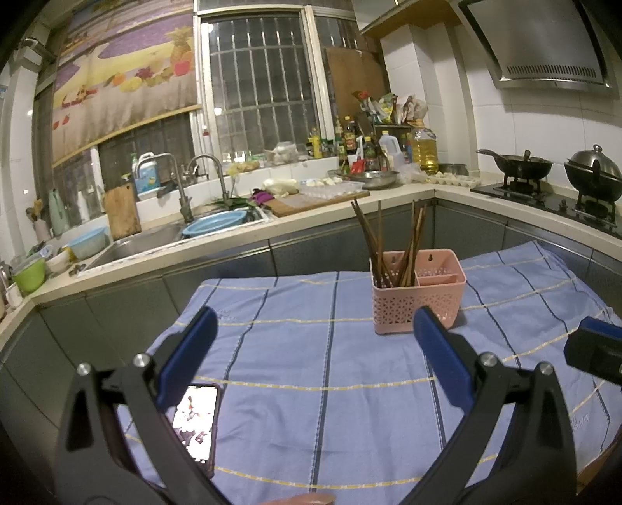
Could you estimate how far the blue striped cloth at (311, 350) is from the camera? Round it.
Approx. 38 centimetres.

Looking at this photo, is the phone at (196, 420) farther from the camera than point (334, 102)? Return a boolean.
False

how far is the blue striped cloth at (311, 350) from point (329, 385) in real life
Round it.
Approx. 8 centimetres.

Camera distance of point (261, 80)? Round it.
Approx. 123 centimetres.

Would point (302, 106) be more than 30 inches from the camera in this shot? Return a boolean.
True

